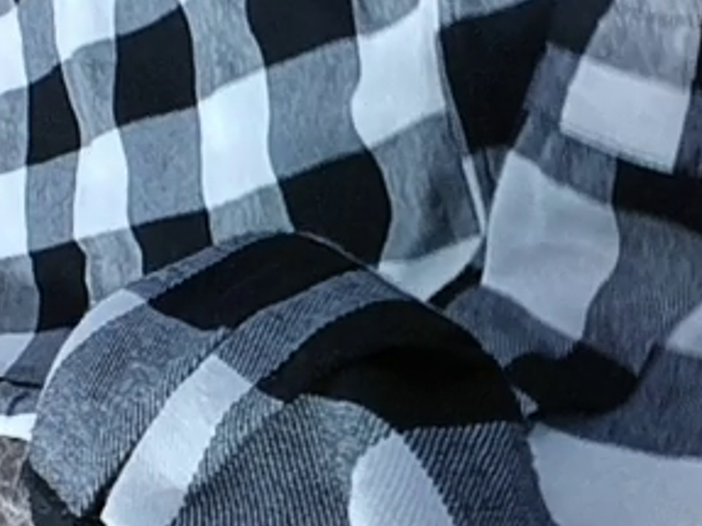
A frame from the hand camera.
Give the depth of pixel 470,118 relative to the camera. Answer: 23 centimeters
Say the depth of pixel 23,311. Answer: 38 centimeters
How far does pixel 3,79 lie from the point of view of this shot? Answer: 38 centimeters
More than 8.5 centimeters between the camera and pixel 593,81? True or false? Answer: true
